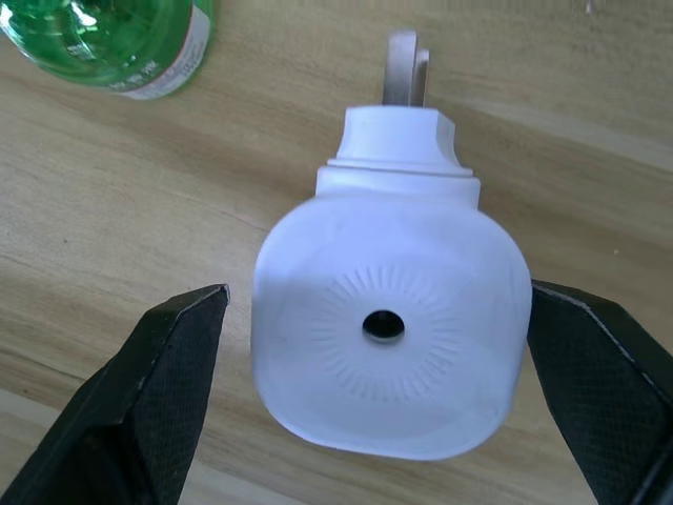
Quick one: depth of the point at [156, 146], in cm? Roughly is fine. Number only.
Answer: 12
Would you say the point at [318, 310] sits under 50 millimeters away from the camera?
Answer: No.
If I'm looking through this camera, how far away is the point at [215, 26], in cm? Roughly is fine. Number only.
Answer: 11
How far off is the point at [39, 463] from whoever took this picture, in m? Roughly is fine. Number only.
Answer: 0.05
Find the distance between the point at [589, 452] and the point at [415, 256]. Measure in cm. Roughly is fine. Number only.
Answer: 5
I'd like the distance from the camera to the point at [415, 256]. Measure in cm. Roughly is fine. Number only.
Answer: 8
